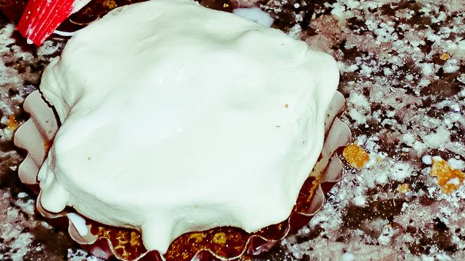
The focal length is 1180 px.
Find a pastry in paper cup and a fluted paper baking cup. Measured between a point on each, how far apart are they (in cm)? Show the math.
Pastry in paper cup: at (193, 159), depth ≈ 26.3 cm
Fluted paper baking cup: at (186, 242), depth ≈ 27.1 cm
Difference across the image ≈ 2.0 cm
Depth difference = 27.1 - 26.3 = 0.8 cm
Total distance = sqrt(difference across the image^2 + depth difference^2) = sqrt(2.0^2 + 0.8^2) = 2.2 cm
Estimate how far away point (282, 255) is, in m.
0.28
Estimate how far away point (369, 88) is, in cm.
31.3
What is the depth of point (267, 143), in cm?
26.7
